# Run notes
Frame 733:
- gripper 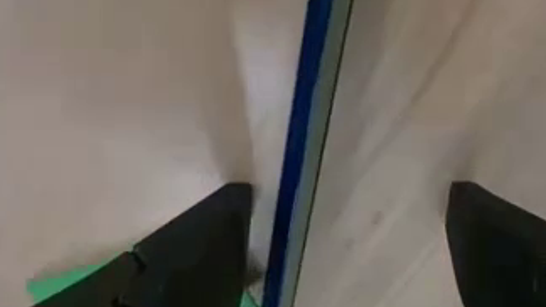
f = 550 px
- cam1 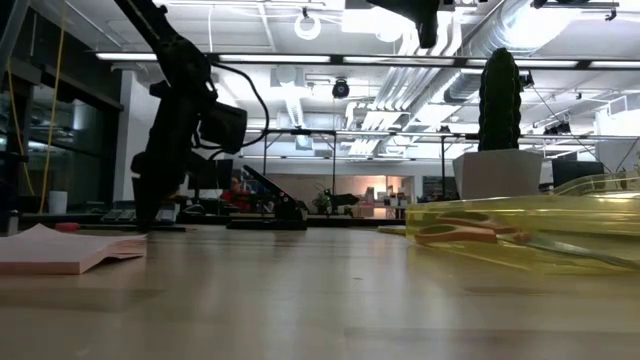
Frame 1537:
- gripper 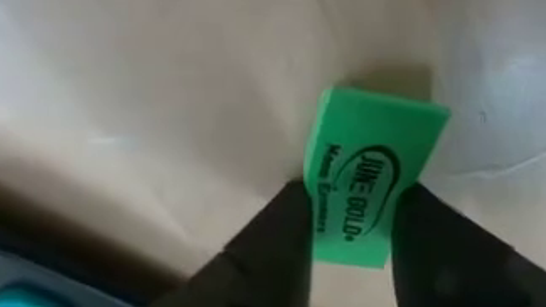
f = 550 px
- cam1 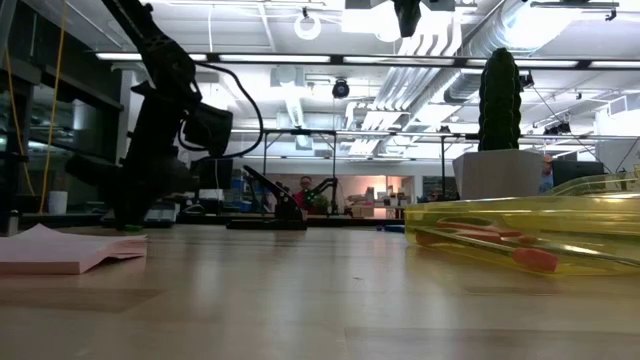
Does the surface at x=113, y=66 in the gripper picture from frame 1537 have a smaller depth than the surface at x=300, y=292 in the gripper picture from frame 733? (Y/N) Y
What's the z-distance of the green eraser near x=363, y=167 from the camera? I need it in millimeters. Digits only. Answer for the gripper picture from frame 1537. 93
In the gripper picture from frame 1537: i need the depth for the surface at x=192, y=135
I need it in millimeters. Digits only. 89
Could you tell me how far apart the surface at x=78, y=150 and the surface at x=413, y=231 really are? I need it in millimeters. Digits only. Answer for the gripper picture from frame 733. 58
